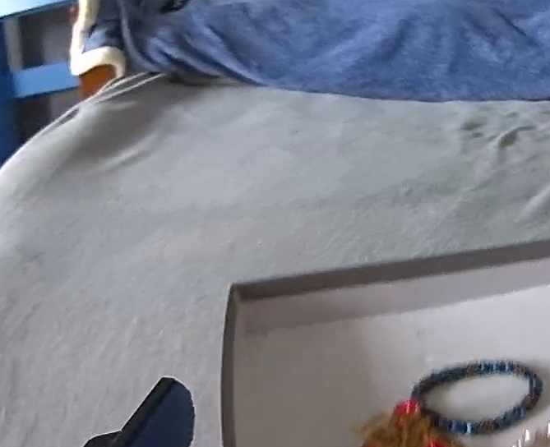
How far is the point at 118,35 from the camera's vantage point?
893 mm

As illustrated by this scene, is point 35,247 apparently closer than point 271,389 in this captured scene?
No

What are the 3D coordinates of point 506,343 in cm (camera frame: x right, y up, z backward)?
(13.2, -7.1, -26.6)

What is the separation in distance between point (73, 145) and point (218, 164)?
198 millimetres

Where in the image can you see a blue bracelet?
[482, 396]

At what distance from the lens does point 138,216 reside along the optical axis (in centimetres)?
46.7

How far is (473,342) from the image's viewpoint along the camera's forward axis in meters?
0.272

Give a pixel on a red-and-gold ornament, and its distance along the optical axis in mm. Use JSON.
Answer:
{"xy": [407, 440], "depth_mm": 207}

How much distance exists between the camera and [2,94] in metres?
1.648

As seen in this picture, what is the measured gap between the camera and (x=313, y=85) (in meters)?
0.902

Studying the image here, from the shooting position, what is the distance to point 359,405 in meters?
0.244

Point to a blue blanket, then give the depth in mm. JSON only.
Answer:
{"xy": [436, 18], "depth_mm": 859}

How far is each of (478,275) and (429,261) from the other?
36 millimetres

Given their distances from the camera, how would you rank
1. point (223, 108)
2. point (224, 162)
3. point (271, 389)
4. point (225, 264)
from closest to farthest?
point (271, 389)
point (225, 264)
point (224, 162)
point (223, 108)

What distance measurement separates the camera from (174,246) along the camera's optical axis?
41.4 centimetres

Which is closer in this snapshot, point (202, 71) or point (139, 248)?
point (139, 248)

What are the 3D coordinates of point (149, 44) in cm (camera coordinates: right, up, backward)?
(-25.1, 33.4, -90.6)

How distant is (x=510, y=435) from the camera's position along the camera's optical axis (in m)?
0.209

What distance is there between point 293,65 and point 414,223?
57.8 centimetres

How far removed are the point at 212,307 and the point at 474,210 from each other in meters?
0.250
